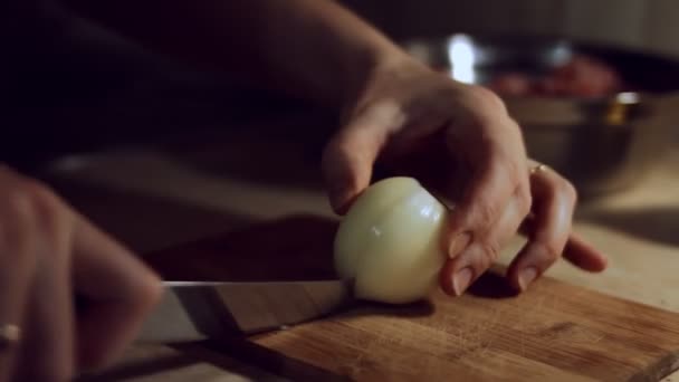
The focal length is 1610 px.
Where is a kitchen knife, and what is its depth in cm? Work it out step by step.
Position in the image: (238, 307)
Endpoints: (144, 323), (350, 294)
Span in the image = √((350 - 144)² + (323 - 294)²) = 208 px
Physical span ≈ 12.5 cm
Distance = focal length · physical span / span in the image = 1610 · 12.5 / 208 = 96.8 cm
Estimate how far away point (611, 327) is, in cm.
101.6
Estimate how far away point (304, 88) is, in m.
1.254
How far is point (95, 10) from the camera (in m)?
1.349
